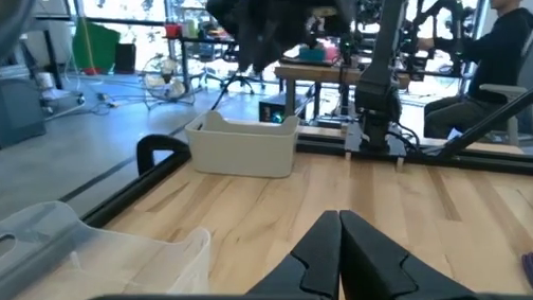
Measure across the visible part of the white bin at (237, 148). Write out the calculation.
Actual span ≈ 18.6 cm
Edges: (188, 141), (294, 148)
Apparent span = √((294 − 188)² + (148 − 141)²) = 106 px
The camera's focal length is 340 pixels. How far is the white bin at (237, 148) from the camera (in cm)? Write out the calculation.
Depth = focal length × actual span / apparent span = 340 × 18.6 / 106 = 59.7 cm
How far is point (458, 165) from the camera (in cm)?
70.1
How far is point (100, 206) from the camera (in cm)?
47.2
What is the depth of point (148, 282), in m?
0.37
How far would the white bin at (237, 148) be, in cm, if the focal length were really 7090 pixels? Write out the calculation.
Depth = focal length × actual span / apparent span = 7090 × 18.6 / 106 = 1244.1 cm
